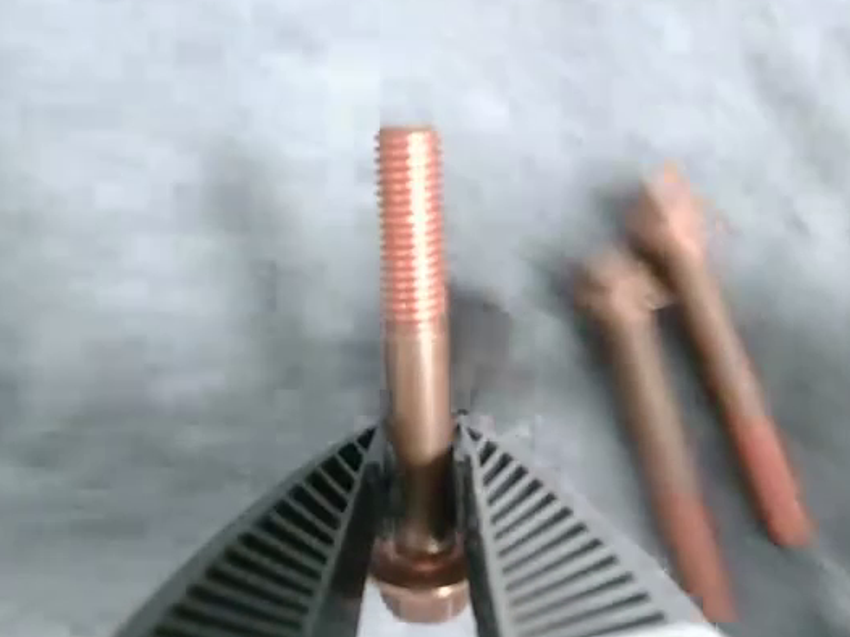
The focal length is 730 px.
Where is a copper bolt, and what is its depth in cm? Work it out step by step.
Pixel: (412, 259)
Edge pixels: (392, 127), (422, 621)
Apparent span = sqrt((422 - 392)^2 + (621 - 127)^2) = 495 px
True span ≈ 7.9 cm
Depth = focal length * true span / apparent span = 730 * 7.9 / 495 = 11.7 cm
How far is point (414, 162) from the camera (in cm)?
11.0
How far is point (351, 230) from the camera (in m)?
0.145
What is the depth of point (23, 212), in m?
0.144
